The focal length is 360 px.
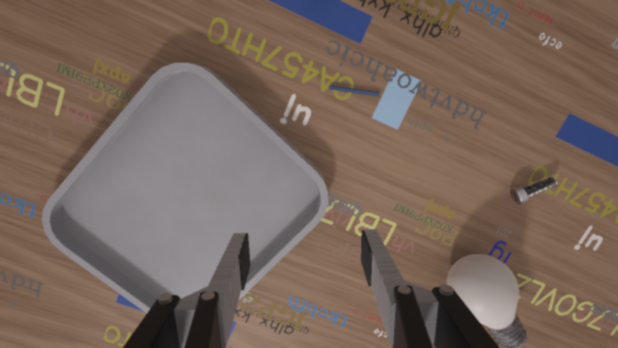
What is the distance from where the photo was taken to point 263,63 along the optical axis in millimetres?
258

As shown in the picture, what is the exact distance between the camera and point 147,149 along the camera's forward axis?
269 mm

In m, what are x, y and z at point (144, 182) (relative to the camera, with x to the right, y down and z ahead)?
(-0.126, 0.006, 0.275)

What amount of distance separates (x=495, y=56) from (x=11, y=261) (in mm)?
412

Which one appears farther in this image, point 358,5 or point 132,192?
point 132,192

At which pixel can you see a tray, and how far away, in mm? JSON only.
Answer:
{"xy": [183, 190], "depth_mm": 278}

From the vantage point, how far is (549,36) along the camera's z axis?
0.853 feet

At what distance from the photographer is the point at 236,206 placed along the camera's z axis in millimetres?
283

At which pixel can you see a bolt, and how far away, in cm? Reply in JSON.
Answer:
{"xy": [531, 189], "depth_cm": 27.9}

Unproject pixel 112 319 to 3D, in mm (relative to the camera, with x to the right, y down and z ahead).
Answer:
(-170, 126, 310)

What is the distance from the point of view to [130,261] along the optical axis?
29.3 centimetres

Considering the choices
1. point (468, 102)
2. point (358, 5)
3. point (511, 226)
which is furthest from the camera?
point (511, 226)

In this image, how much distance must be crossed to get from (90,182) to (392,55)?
0.246 meters

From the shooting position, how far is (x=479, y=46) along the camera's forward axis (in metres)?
0.260

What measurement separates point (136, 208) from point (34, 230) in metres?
0.086

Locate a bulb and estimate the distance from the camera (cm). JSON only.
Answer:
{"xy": [490, 297], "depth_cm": 25.9}

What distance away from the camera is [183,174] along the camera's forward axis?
275 millimetres

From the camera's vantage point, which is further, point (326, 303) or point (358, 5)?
point (326, 303)

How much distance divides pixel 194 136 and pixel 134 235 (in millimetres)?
96

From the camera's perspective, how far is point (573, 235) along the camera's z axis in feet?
0.995
